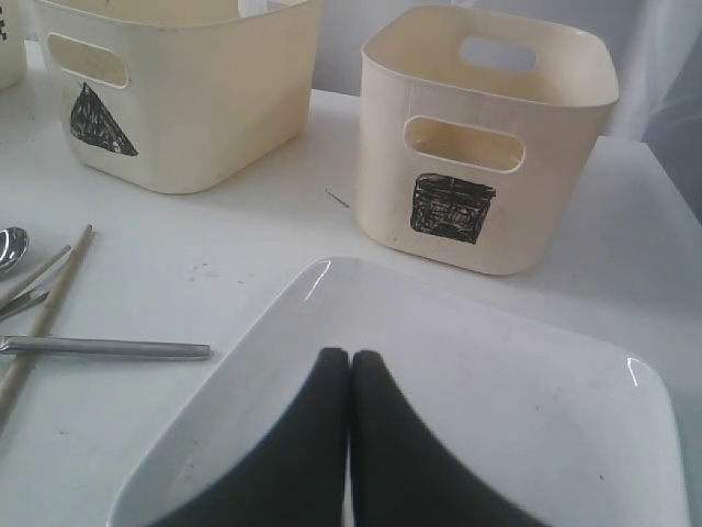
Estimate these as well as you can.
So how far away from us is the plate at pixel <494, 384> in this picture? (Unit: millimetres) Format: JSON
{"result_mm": 334}
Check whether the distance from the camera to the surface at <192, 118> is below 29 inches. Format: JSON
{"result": true}
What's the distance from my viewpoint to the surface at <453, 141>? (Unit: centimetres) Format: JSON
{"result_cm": 56}
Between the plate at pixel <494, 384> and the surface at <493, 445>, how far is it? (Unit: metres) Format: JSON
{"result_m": 0.04}
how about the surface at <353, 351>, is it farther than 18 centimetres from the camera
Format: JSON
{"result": true}
